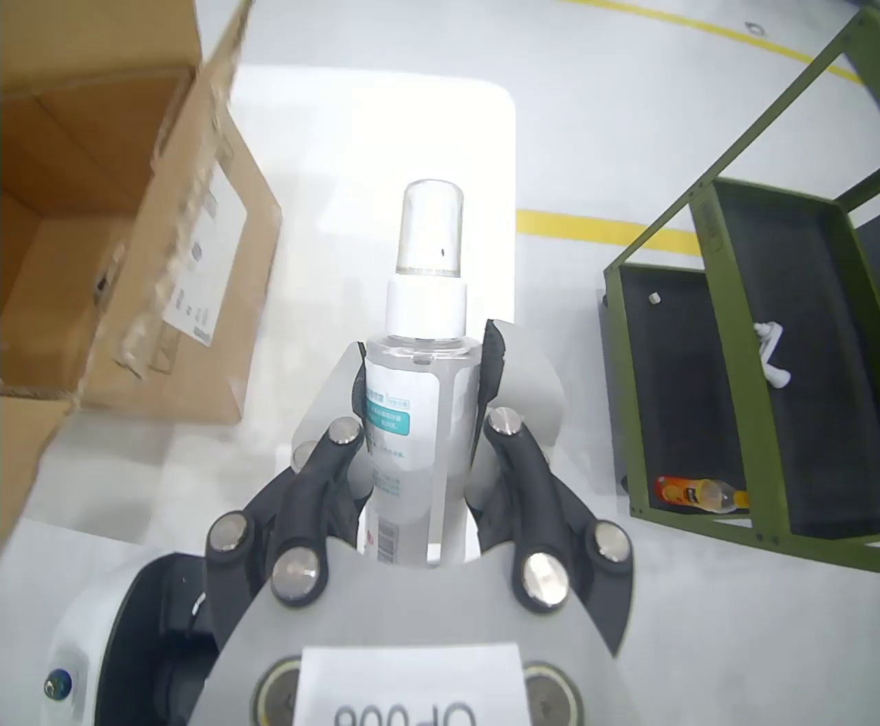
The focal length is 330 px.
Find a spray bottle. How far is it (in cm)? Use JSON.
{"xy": [423, 369], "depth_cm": 9.8}
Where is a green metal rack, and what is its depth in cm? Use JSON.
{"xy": [695, 407], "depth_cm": 80.8}
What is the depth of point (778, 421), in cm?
49.5
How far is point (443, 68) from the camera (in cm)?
131.5
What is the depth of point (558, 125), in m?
1.241
